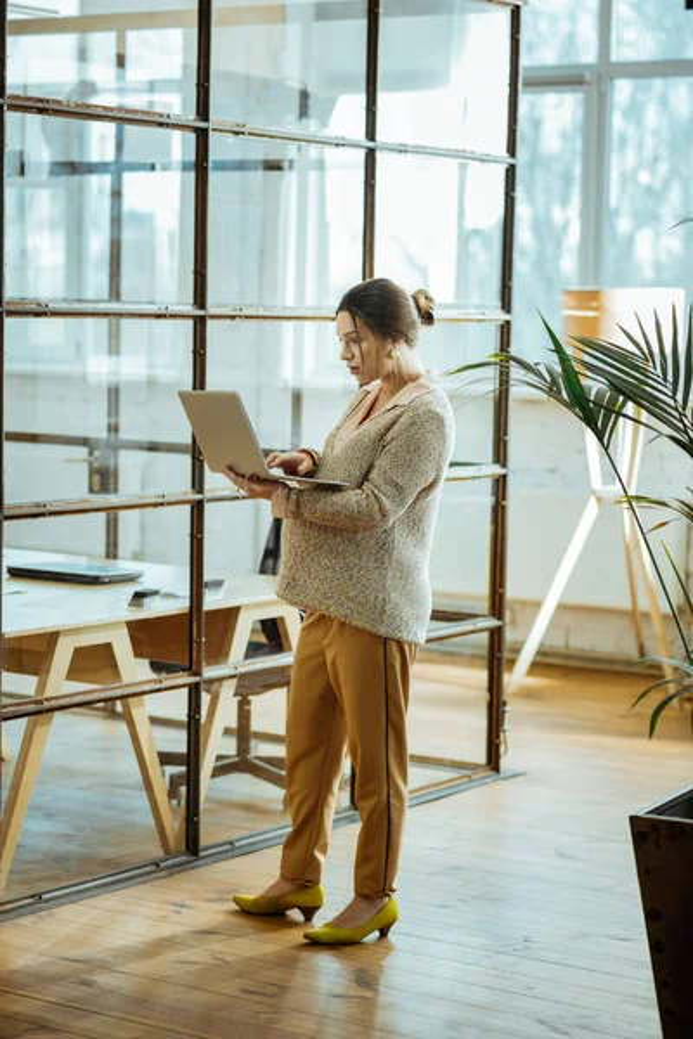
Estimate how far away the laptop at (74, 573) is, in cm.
525.1
